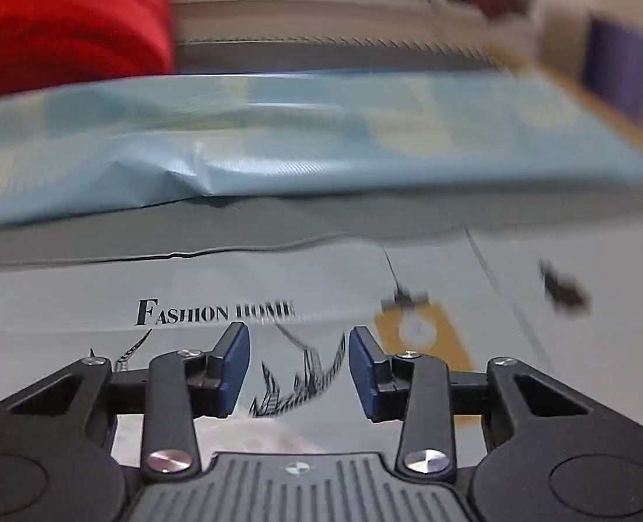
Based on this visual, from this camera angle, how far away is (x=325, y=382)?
0.281m

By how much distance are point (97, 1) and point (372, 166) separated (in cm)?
44.9

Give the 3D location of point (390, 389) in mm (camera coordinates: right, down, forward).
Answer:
(15, 28, 93)

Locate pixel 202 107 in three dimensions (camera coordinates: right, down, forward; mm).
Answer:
(-153, -198, 526)

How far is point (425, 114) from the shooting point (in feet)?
1.982

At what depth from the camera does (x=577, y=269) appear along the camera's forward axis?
384mm

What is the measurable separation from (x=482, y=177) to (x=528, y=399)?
457 mm

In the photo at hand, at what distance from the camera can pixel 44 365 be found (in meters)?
0.266

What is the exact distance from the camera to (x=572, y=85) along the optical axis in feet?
2.681

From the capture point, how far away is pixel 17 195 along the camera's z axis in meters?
0.396

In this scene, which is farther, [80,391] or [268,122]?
[268,122]

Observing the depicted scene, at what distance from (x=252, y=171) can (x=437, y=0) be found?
2.873ft

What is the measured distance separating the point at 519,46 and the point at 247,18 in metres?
0.766

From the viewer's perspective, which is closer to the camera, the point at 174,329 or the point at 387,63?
the point at 174,329

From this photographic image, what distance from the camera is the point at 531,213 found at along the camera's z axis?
1.494ft

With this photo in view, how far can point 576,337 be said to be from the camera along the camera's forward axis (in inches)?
12.43

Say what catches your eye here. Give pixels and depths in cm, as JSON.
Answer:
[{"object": "sheet", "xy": [41, 308], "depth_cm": 30.7}, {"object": "red quilt", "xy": [17, 39], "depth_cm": 41.8}, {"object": "blue cover", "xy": [274, 133], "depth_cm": 52.7}, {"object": "yellow bulb panel", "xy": [422, 334], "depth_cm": 31.7}]

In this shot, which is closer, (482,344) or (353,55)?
(482,344)
